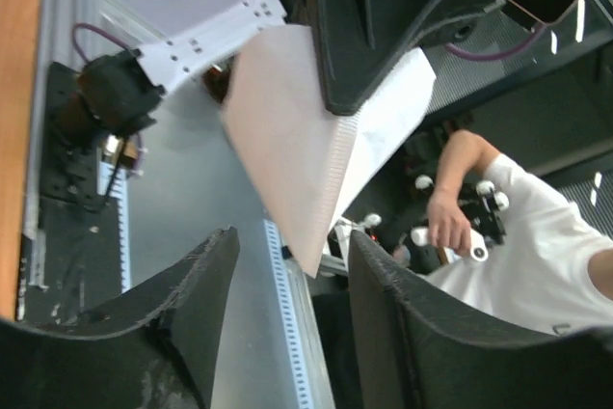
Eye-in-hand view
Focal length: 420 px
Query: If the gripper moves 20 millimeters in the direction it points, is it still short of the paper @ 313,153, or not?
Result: yes
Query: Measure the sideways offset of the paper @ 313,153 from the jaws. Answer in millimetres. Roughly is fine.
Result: 10 millimeters right
